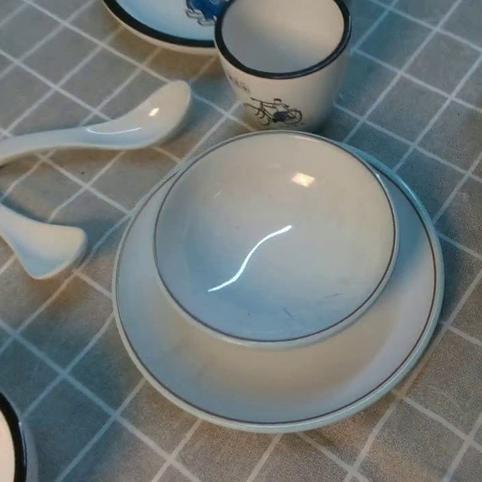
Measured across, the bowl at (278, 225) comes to 12 cm.
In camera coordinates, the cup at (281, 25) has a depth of 36 cm.
